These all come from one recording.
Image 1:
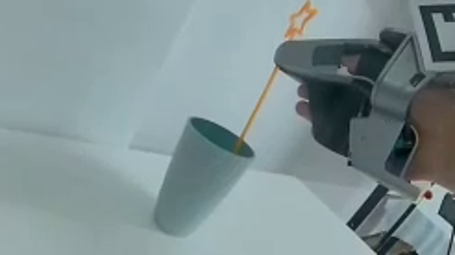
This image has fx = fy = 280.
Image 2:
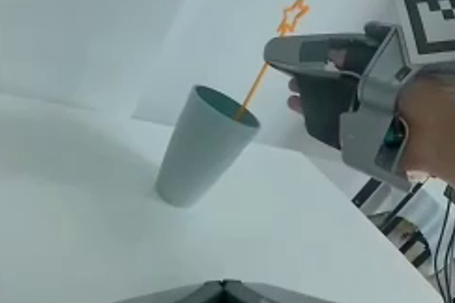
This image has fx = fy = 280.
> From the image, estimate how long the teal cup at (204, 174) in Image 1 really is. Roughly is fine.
About 13 cm.
